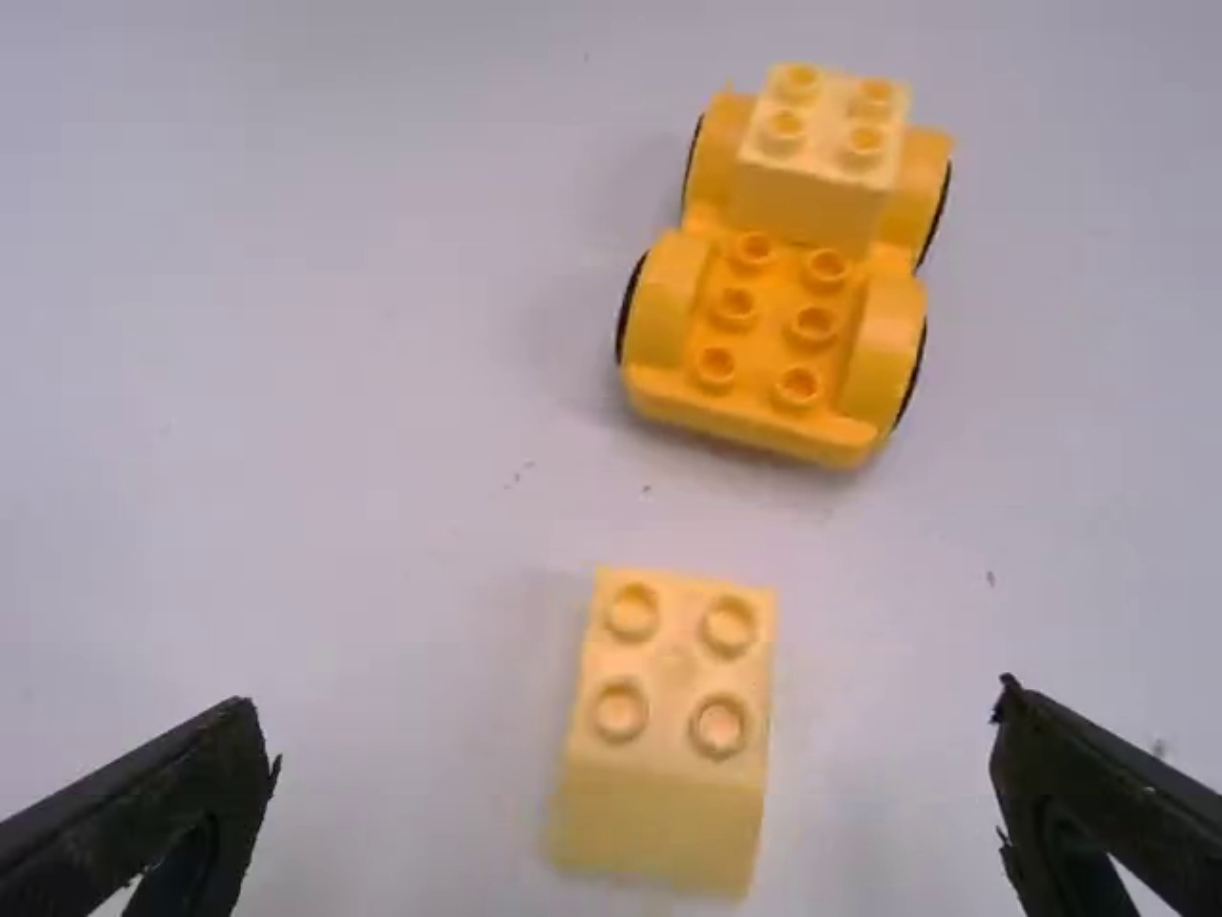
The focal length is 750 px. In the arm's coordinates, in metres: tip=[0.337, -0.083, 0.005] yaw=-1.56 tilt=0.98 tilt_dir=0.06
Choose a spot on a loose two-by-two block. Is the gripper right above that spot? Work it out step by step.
Loose two-by-two block: at (669, 734)
Going straight down, the gripper lands at: (643, 765)
Gap right in the picture ≈ 0.004 m
Gap up in the picture ≈ 0.005 m
Picture right, in the arm's axes = (cos(yaw), sin(yaw)) = (cos(-1.56), sin(-1.56)) = (0.011, -1.000)
Picture up, in the arm's axes = (-sin(yaw), cos(yaw)) = (1.000, 0.011)
Move = gap right · picture right + gap up · picture up = 0.004 · (0.011, -1.000) + 0.005 · (1.000, 0.011) = (0.005, -0.004) m
Goal = tip + move = (0.337, -0.083) + (0.005, -0.004) = (0.342, -0.087) m
Length of the move = √(0.005² + (-0.004)²) = 0.006 m
Lined up (within 0.02 m)? 0.006 < 0.02, so yes
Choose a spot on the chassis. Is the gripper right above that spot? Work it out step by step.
Chassis: at (774, 325)
Going straight down, the gripper lands at: (643, 765)
Gap right in the picture ≈ 0.028 m
Gap up in the picture ≈ 0.085 m
Picture right, in the arm's axes = (cos(yaw), sin(yaw)) = (cos(-1.56), sin(-1.56)) = (0.011, -1.000)
Picture up, in the arm's axes = (-sin(yaw), cos(yaw)) = (1.000, 0.011)
Move = gap right · picture right + gap up · picture up = 0.028 · (0.011, -1.000) + 0.085 · (1.000, 0.011) = (0.085, -0.027) m
Goal = tip + move = (0.337, -0.083) + (0.085, -0.027) = (0.422, -0.110) m
Length of the move = √(0.085² + (-0.027)²) = 0.089 m
Lined up (within 0.02 m)? 0.089 ≥ 0.02, so no
